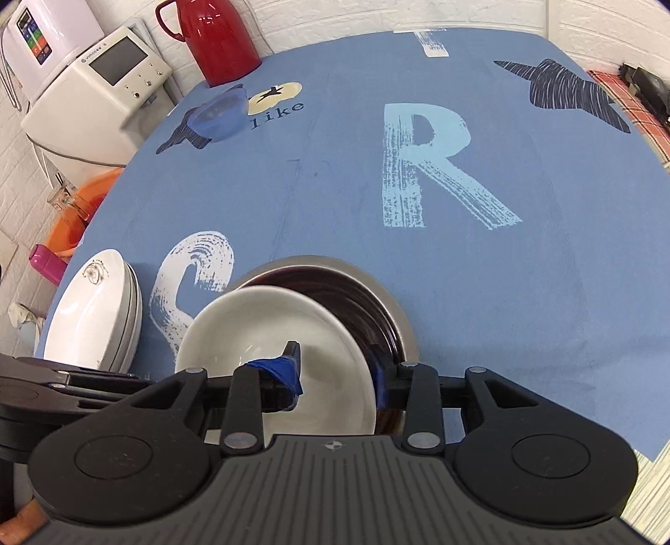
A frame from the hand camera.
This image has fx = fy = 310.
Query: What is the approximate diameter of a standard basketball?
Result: A standard basketball is approximately 24 centimetres in diameter.
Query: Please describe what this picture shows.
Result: A black gripper is positioned over a white bowl and a metal-rimmed bowl on a table with a blue patterned cloth, with stacked white dishes, a red jug and white appliances nearby.
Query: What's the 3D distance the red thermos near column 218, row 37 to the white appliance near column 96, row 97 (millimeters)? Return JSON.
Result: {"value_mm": 311}
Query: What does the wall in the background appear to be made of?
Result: The wall appears to be made of brick that has been painted white.
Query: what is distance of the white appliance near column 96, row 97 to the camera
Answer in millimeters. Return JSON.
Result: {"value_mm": 469}
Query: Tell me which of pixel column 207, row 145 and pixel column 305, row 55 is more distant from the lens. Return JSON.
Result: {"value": "pixel column 305, row 55"}
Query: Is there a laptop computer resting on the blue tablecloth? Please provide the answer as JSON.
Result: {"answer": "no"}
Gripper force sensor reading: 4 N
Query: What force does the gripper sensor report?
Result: The gripper sensor reports a force of 4 N.
